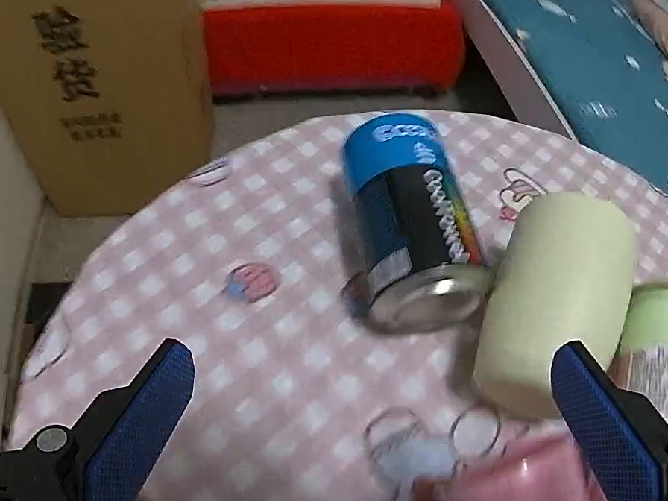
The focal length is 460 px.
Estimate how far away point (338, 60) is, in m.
1.257
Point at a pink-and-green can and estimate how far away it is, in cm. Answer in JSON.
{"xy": [666, 352], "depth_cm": 18.9}
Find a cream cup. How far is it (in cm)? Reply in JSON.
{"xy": [555, 292], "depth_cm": 19.9}
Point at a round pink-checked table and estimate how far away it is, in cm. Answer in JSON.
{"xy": [252, 355], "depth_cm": 23.1}
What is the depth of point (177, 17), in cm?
73.6
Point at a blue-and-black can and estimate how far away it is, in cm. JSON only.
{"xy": [413, 232], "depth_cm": 21.8}
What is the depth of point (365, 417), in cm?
21.8
